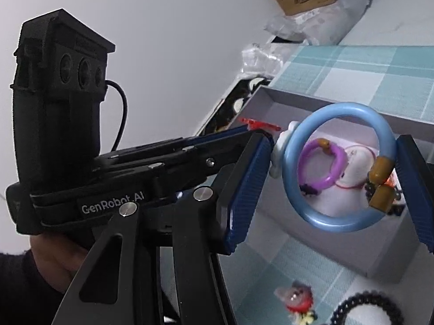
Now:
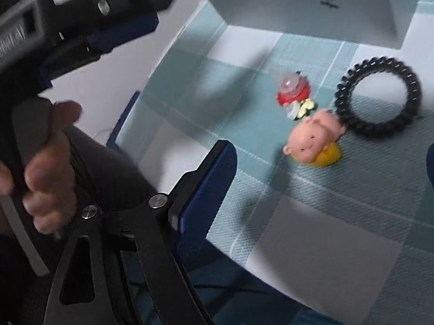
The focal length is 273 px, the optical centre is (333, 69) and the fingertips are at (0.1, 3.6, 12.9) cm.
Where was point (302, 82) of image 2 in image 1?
[304, 299]
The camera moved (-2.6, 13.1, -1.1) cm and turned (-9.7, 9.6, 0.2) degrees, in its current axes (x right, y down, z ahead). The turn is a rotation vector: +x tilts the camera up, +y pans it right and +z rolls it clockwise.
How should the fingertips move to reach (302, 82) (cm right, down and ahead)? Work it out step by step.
In image 1: (304, 299)
Lens distortion: too large to triangulate
Depth ≈ 17.4 cm
Right of the camera = (x - centre x) * depth / focal length = (302 - 333) * 17.4 / 273 = -2.0 cm
Down from the camera = (y - centre y) * depth / focal length = (82 - 69) * 17.4 / 273 = 0.8 cm
Offset = (right, down, depth) - fingertips = (-2.0, 0.8, 17.4) - (0.1, 3.6, 12.9) = (-2.1, -2.8, 4.5) cm
Would closing now pinch that exact spot? no
